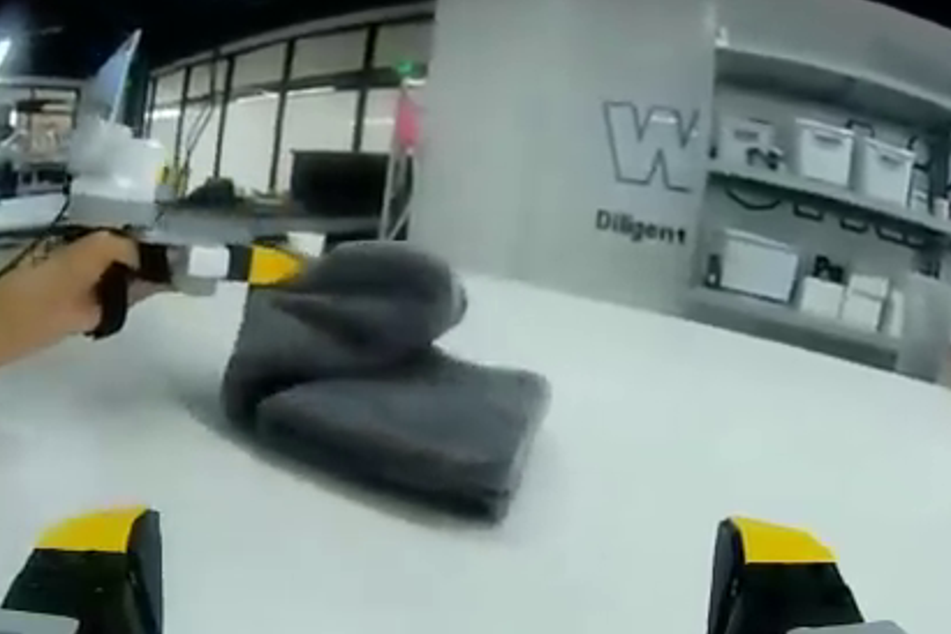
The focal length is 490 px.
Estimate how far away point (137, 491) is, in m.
0.244
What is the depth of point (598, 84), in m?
2.491
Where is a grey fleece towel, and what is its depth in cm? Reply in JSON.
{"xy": [336, 380], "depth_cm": 33.8}
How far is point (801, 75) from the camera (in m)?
1.571
